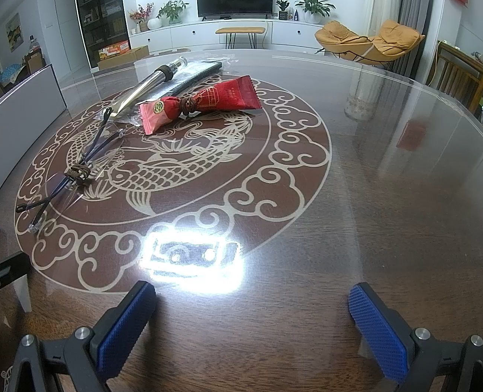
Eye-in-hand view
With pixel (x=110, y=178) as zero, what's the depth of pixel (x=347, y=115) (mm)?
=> 57
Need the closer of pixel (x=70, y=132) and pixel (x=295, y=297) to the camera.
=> pixel (x=295, y=297)
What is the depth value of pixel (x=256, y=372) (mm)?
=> 83
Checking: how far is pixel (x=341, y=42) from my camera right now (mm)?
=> 1416
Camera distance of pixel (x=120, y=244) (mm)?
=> 132
